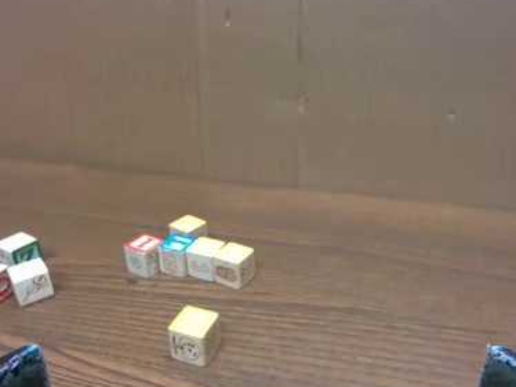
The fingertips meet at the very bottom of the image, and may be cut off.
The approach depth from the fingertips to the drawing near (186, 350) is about 19 centimeters.
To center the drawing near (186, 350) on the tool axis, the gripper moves 6 centimeters left and 17 centimeters down.
